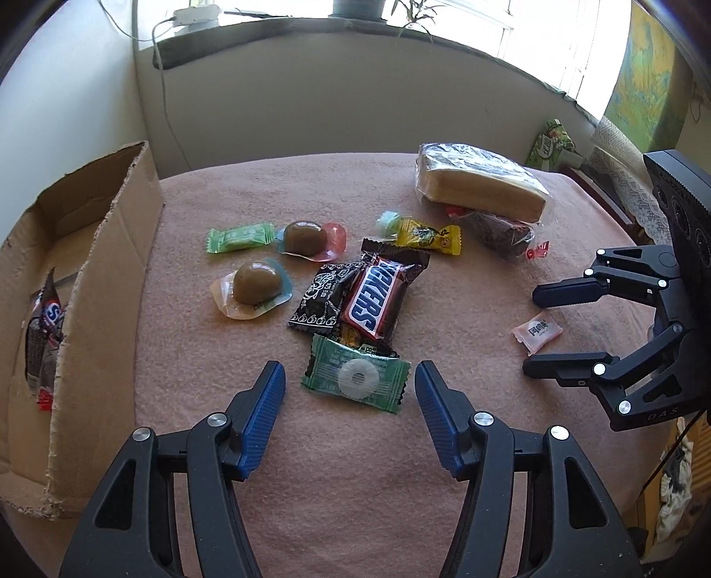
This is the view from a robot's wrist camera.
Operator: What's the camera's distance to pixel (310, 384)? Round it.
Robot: Estimated at 12 centimetres.
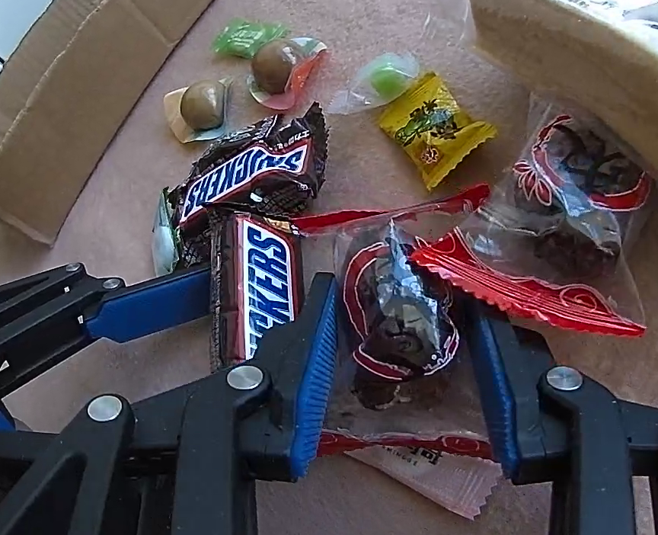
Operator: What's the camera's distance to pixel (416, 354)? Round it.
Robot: Estimated at 10 centimetres.
